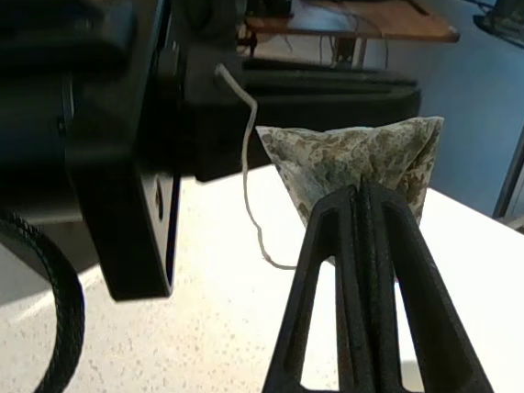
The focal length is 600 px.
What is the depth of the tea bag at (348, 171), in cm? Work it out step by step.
Physical size ~ 3.7 cm
Opposite edges: (279, 176), (434, 167)
Size in the image = sqrt((434 - 279)**2 + (176 - 167)**2) = 155 px
Depth = focal length * physical size / size in the image = 600 * 3.7 / 155 = 14.3 cm
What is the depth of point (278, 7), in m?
1.358
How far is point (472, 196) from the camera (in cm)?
204.2
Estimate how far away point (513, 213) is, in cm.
201.0
